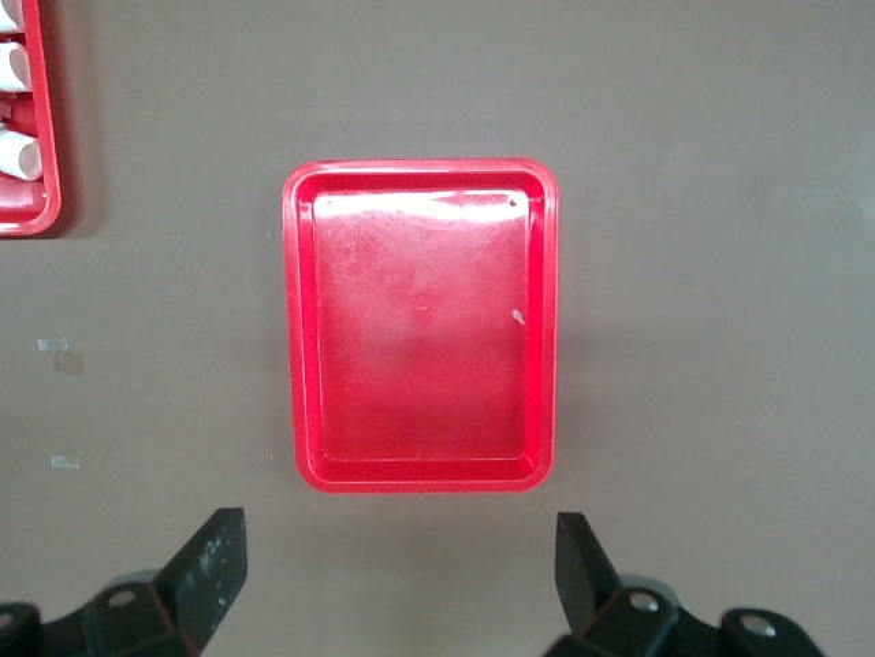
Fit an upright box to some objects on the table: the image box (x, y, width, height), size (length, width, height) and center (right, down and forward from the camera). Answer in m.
1. red plastic tray: [283, 159, 275, 334]; [0.332, 0.264, 0.030]; [-0.015, 0.002, 0.539] m

